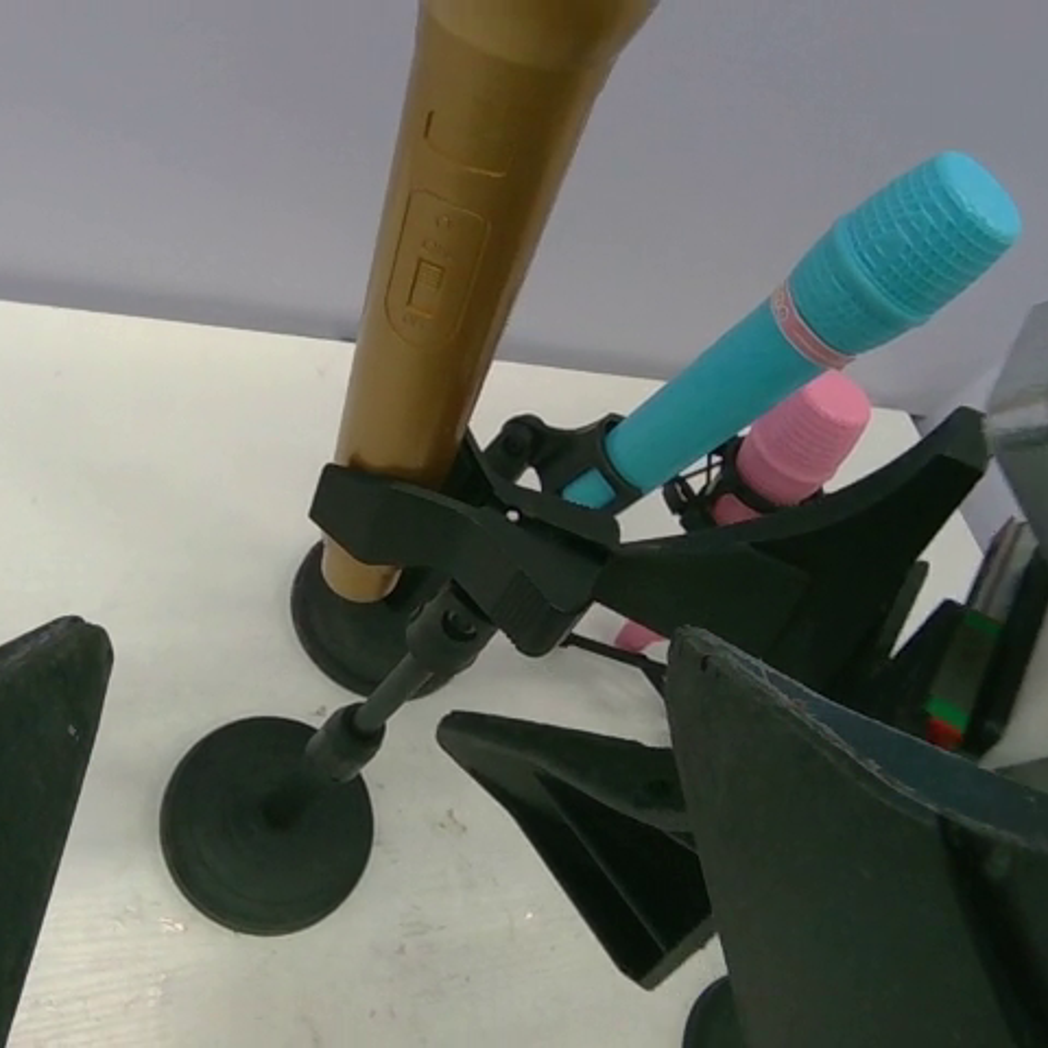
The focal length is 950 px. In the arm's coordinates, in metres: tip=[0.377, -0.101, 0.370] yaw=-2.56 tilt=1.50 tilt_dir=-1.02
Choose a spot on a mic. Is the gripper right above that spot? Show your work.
Mic: at (511, 55)
Going straight down, the gripper lands at: (97, 996)
Gap right in the image ≈ 0.000 m
Gap up in the image ≈ 0.084 m
Image right, in the arm's axes = (cos(yaw), sin(yaw)) = (cos(-2.56), sin(-2.56)) = (-0.836, -0.549)
Image up, in the arm's axes = (-sin(yaw), cos(yaw)) = (0.549, -0.836)
Move = gap right · image right + gap up · image up = 0.000 · (-0.836, -0.549) + 0.084 · (0.549, -0.836) = (0.046, -0.070) m
New position = tip + move = (0.377, -0.101) + (0.046, -0.070) = (0.423, -0.171) m
Distance to move = √(0.046² + (-0.070)²) = 0.084 m
Lined up (within 0.02 m)? 0.084 ≥ 0.02, so no
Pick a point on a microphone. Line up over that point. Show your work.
Microphone: at (904, 252)
Going straight down, the gripper lands at: (97, 996)
Gap right in the image ≈ 0.165 m
Gap up in the image ≈ 0.169 m
Image right, in the arm's axes = (cos(yaw), sin(yaw)) = (cos(-2.56), sin(-2.56)) = (-0.836, -0.549)
Image up, in the arm's axes = (-sin(yaw), cos(yaw)) = (0.549, -0.836)
Move = gap right · image right + gap up · image up = 0.165 · (-0.836, -0.549) + 0.169 · (0.549, -0.836) = (-0.045, -0.232) m
New position = tip + move = (0.377, -0.101) + (-0.045, -0.232) = (0.332, -0.333) m
Distance to move = √((-0.045)² + (-0.232)²) = 0.236 m
Lined up already (within 0.02 m)? 0.236 ≥ 0.02, so no
